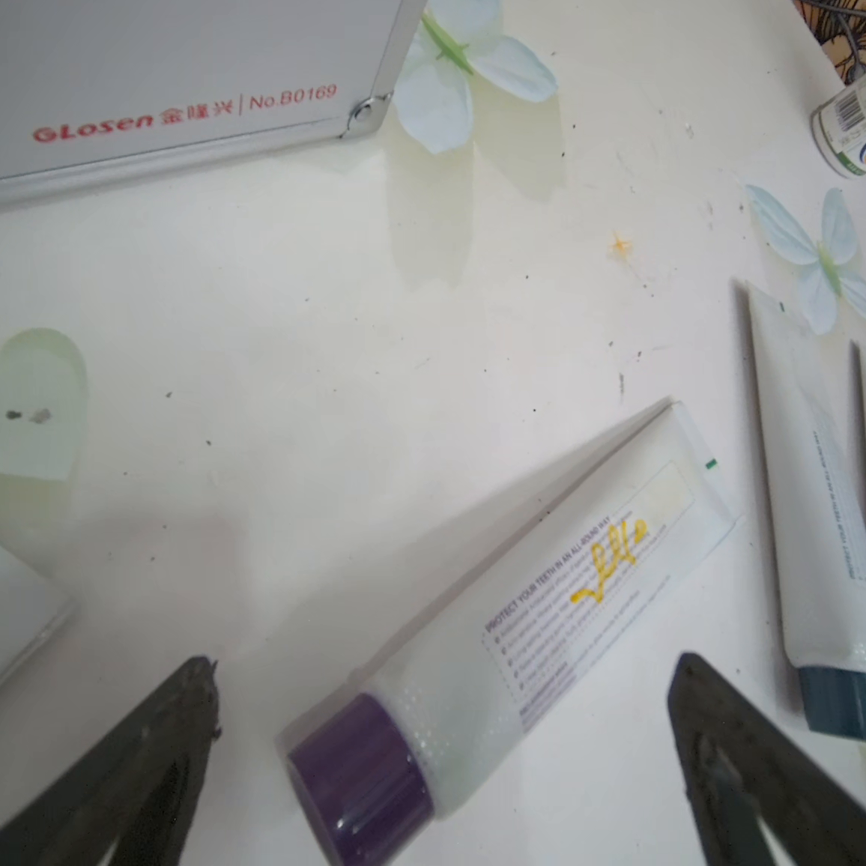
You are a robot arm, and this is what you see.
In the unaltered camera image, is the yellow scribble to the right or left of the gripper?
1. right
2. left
1. right
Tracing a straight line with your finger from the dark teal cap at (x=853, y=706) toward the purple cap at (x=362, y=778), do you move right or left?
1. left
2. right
1. left
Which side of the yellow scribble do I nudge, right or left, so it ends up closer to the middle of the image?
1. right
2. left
1. right
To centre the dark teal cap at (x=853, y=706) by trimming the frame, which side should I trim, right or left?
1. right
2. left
2. left
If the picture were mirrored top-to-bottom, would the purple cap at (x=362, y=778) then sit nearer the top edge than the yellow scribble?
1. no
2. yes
2. yes
